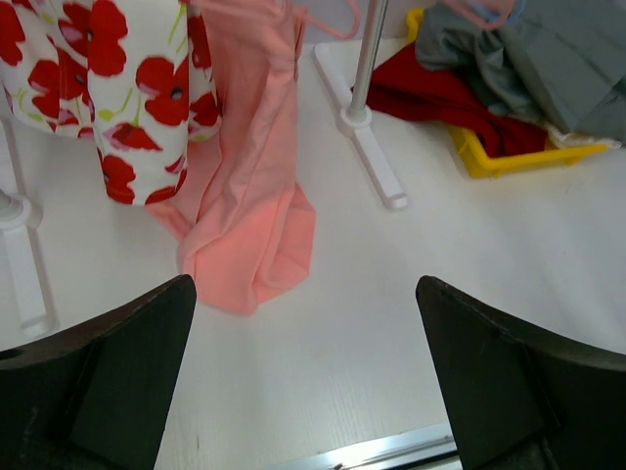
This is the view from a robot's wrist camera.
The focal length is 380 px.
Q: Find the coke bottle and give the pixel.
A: coke bottle not found
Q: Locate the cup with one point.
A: no cup in view
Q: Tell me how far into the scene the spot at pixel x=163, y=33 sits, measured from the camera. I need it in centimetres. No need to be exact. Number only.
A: 28
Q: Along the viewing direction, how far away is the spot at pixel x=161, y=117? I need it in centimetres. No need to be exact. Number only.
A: 32
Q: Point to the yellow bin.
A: x=511, y=161
